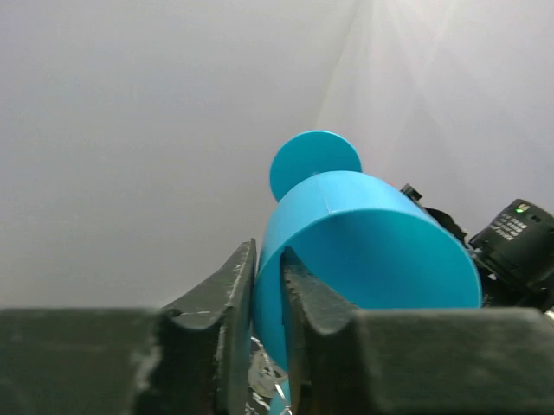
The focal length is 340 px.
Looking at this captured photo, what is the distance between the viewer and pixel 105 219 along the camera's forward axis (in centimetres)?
64.5

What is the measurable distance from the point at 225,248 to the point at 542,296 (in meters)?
0.758

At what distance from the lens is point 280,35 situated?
76.8 cm

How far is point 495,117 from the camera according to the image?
2.213 feet

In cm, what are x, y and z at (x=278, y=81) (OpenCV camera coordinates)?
(1.8, -31.2, 82.4)

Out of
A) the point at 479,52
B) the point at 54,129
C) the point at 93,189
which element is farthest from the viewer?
the point at 479,52

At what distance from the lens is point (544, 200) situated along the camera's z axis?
630 millimetres

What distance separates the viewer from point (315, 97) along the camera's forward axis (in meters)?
0.947

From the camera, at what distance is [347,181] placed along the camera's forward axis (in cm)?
14.4

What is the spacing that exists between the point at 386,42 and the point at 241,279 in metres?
0.882

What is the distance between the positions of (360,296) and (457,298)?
1.69 inches

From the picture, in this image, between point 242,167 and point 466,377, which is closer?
point 466,377

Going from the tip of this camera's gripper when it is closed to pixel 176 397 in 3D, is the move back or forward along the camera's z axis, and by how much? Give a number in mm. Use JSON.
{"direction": "back", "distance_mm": 106}

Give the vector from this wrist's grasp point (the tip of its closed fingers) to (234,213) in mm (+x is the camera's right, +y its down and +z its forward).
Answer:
(-96, -8, 763)

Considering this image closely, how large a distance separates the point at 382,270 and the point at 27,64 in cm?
54.1

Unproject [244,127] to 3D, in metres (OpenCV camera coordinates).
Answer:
(-0.063, -0.196, 0.808)

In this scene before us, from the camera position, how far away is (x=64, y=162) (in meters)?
0.550

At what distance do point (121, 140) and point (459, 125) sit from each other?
0.684 metres

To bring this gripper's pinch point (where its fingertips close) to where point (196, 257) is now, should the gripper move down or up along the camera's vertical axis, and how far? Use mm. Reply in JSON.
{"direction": "down", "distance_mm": 103}

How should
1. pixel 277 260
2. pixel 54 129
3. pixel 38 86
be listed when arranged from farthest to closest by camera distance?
pixel 54 129
pixel 38 86
pixel 277 260

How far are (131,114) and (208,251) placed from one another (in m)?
0.416

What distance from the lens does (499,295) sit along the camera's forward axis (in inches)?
10.83

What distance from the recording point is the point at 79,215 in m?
0.604

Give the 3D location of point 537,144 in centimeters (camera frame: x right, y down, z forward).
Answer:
(50.6, -12.3, 63.3)

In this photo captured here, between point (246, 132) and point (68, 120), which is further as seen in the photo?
point (246, 132)

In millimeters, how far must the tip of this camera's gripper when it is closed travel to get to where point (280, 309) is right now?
34
